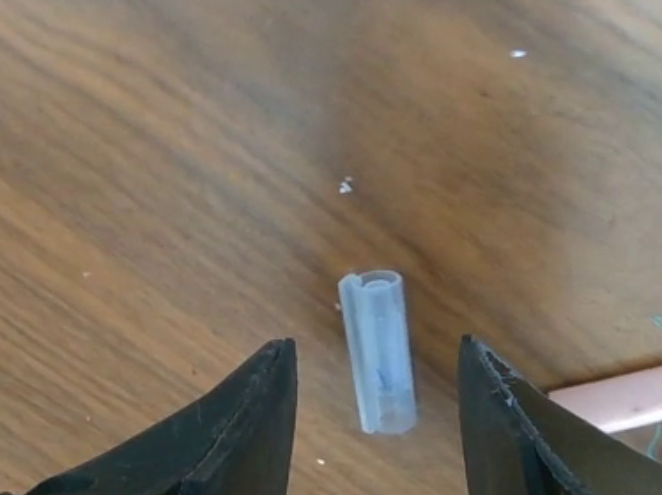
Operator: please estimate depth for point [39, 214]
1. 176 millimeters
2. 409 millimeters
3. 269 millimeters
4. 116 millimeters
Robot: 1.
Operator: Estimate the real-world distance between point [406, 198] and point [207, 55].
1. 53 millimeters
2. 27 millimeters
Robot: 1.
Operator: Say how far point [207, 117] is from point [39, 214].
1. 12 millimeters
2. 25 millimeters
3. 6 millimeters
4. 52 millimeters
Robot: 4.
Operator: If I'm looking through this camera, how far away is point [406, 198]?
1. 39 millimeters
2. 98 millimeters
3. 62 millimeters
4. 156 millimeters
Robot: 4.
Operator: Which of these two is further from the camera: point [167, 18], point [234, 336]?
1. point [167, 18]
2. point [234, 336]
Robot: 2.
